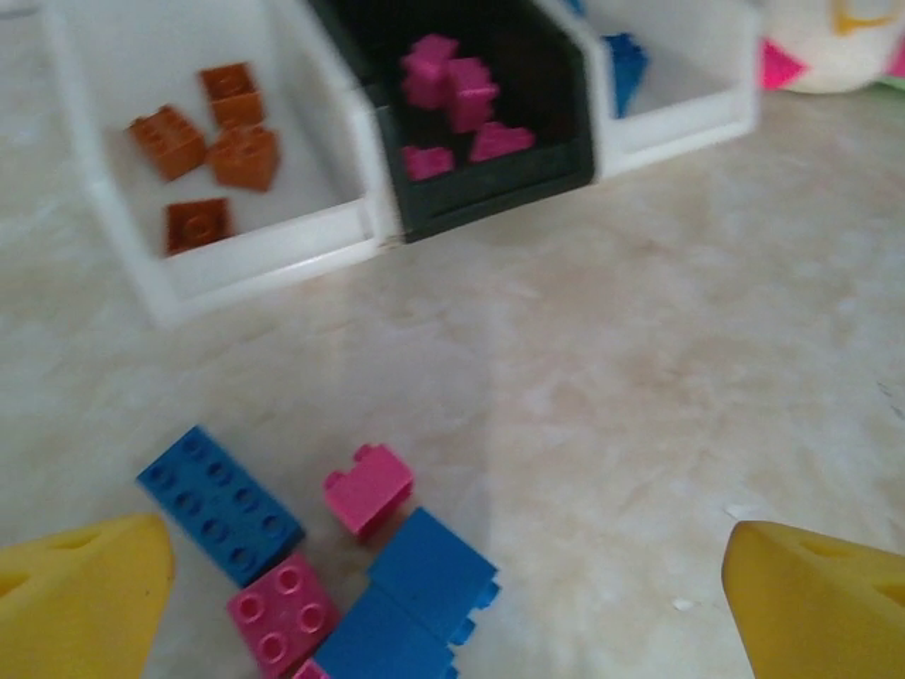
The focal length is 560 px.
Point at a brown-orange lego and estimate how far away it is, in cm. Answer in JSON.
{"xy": [164, 135], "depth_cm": 30.7}
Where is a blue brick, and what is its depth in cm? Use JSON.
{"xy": [234, 519], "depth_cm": 21.6}
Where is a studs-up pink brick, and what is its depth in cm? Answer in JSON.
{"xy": [284, 614], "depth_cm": 20.1}
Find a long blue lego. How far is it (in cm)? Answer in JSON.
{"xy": [378, 642], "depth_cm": 19.0}
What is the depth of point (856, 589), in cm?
6.8
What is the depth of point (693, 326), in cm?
30.3
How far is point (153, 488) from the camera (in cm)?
22.0
